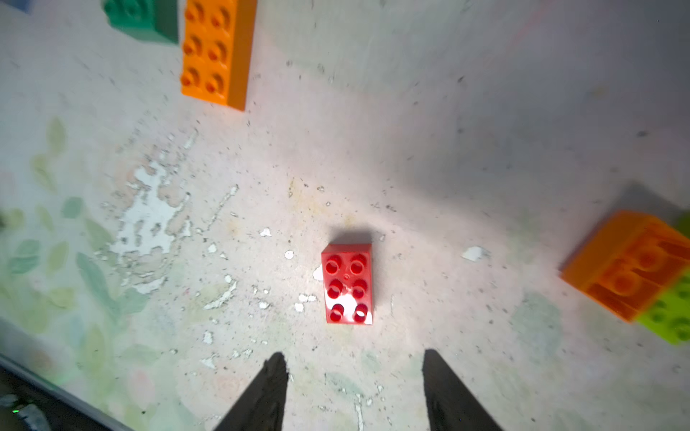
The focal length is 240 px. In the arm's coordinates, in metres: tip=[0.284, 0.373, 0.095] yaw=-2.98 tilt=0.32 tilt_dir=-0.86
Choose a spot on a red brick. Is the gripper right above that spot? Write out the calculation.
Red brick: at (347, 284)
Spot straight below the gripper: (365, 290)
Error right in the image: about -0.011 m
Error up in the image: about 0.003 m
Image right, in the arm's axes = (cos(yaw), sin(yaw)) = (cos(-2.98), sin(-2.98)) = (-0.987, -0.161)
Image up, in the arm's axes = (-sin(yaw), cos(yaw)) = (0.161, -0.987)
Move = error right * image right + error up * image up = -0.011 * (-0.987, -0.161) + 0.003 * (0.161, -0.987) = (0.011, -0.001) m
Target = tip + move = (0.284, 0.373) + (0.011, -0.001) = (0.295, 0.372) m
Length of the move = sqrt(0.011^2 + (-0.001)^2) = 0.011 m
Lined up (within 0.02 m)? 0.011 < 0.02, so yes
